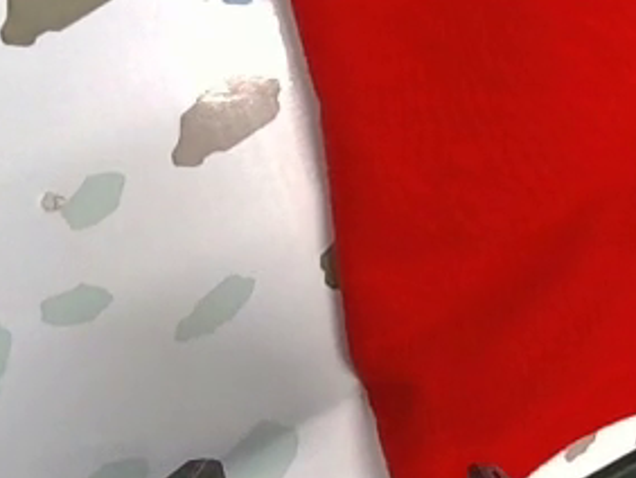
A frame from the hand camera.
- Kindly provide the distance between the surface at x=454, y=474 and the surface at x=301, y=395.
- 3.6 cm
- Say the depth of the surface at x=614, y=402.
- 18.8 cm
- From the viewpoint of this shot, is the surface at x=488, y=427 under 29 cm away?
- yes
